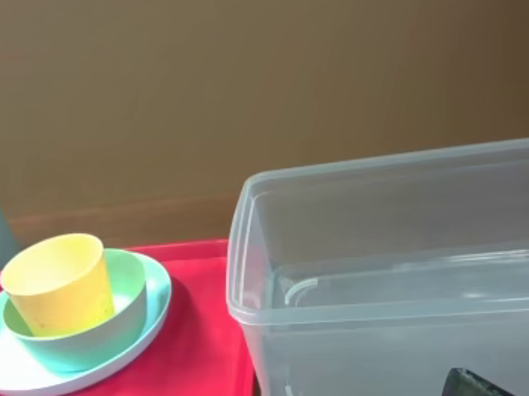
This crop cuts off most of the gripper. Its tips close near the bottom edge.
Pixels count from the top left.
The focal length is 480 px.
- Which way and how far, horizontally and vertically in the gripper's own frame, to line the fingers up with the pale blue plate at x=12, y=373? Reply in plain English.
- Move 6.2 inches left and 7.8 inches down.
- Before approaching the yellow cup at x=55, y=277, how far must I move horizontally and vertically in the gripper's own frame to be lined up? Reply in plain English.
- It's 4.5 inches left and 4.5 inches down.
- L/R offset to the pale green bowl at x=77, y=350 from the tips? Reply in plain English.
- Should be 3.8 inches left.
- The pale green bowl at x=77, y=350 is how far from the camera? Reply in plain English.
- It's 13.7 inches away.
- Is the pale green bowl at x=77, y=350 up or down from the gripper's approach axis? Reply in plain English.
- Move the gripper down.
